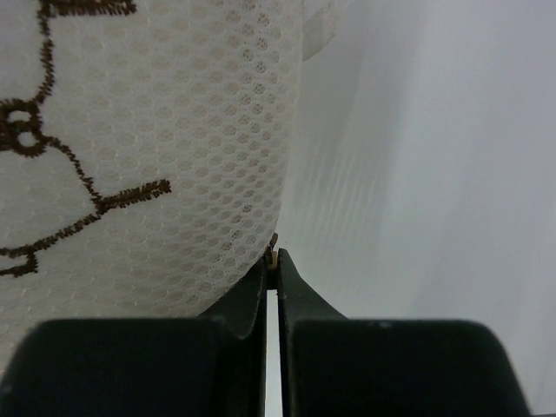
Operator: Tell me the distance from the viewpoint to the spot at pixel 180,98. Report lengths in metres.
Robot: 0.10 m
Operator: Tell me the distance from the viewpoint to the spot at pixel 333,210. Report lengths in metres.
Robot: 0.17 m
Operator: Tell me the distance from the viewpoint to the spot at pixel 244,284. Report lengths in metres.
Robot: 0.10 m
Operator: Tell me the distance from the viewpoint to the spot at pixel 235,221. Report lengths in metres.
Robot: 0.12 m
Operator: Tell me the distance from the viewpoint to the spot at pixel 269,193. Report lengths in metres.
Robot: 0.12 m
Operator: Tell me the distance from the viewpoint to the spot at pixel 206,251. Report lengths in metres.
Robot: 0.12 m
